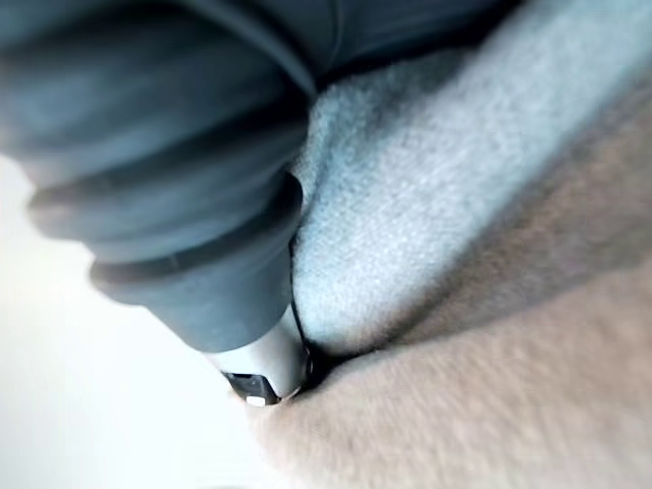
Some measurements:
> Less than 3 centimeters from the camera: is that where the cushion at column 488, row 307 is?
Nope
> Where along the depth axis is the surface at column 130, row 272, counting from the camera, in cm? Just the number.
6.7
> Estimate how far from the lens the surface at column 573, row 361 is. Give it in cm. Just the number.
4.3
> Now determine: the surface at column 427, row 370 or the surface at column 265, row 333, which is farther from the camera?
surface at column 265, row 333
> In this picture, how far from the camera is the surface at column 206, row 328, in cm? Just the number.
8.0
> Could you figure out which of the surface at column 635, row 211 and the surface at column 179, row 24 is farther away?
surface at column 635, row 211
> What is the distance between the cushion at column 488, row 307 and the surface at column 130, row 272, measured point to point, in cm? Just the number.
7.5
